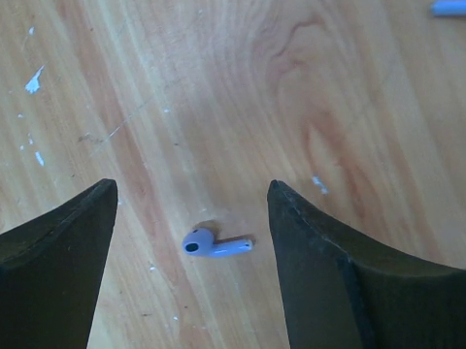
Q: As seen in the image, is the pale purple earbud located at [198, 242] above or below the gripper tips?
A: Below
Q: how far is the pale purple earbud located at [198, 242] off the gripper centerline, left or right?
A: Right 0.2 centimetres
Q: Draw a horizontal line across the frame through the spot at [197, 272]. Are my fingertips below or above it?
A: Above
